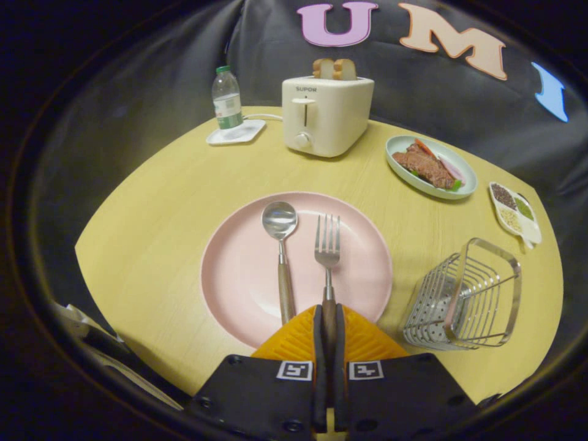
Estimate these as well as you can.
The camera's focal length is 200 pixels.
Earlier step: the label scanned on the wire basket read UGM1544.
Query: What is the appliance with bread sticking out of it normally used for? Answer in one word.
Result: Toasting
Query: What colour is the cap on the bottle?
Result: The bottle's cap is green.
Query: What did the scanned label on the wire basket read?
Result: It read UGM1544.
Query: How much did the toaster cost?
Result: I can't tell the toaster's price from a photo.
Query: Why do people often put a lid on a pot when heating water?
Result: A lid keeps the heat in, so the water boils sooner.
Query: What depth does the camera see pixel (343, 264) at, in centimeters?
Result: 21.2 centimeters
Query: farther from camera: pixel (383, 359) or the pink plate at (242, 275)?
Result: The pink plate at (242, 275)
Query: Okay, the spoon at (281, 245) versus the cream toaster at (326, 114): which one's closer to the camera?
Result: The spoon
